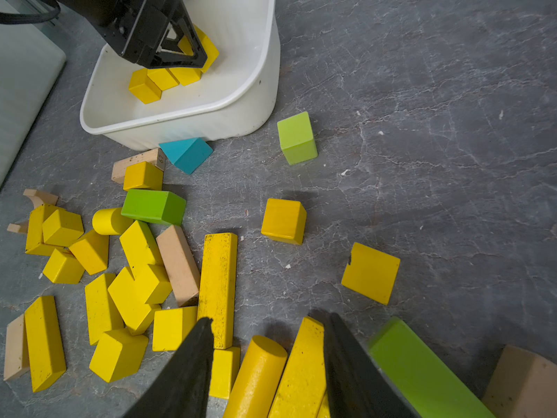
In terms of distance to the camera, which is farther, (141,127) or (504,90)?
(141,127)

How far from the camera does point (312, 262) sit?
207mm

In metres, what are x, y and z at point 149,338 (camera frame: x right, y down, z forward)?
(-0.129, 0.120, 0.229)

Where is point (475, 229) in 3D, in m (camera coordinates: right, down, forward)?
(0.143, 0.014, 0.181)

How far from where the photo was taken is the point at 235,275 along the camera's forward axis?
0.720 ft

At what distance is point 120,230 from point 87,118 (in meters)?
0.13

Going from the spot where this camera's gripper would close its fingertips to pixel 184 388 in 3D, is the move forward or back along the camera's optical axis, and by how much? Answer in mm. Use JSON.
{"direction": "back", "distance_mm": 30}

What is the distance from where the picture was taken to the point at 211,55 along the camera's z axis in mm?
289

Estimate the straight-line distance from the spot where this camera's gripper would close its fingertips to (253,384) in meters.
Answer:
0.10

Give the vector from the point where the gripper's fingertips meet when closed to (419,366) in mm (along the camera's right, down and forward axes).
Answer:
(87, 37, 47)

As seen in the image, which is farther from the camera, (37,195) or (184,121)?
(37,195)

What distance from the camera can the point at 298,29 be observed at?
0.951 feet

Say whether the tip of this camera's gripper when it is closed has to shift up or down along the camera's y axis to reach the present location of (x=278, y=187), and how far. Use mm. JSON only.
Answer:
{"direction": "up", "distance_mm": 69}

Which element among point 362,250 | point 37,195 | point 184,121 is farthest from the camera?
point 37,195

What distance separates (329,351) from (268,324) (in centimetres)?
12.4

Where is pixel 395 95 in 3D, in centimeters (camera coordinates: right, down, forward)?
(11.1, -10.2, 22.8)

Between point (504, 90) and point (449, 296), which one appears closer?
point (449, 296)

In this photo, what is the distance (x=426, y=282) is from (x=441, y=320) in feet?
0.08

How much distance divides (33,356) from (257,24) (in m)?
0.45

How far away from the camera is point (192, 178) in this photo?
10.74 inches

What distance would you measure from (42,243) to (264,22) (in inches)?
15.00

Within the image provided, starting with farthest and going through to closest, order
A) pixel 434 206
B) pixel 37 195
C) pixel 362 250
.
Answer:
pixel 37 195 > pixel 434 206 > pixel 362 250

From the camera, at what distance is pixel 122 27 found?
0.19 m

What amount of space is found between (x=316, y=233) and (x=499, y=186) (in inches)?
5.46

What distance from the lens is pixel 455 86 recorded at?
0.702 feet

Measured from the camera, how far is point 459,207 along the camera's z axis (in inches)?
7.38

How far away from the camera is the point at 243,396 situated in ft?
0.55
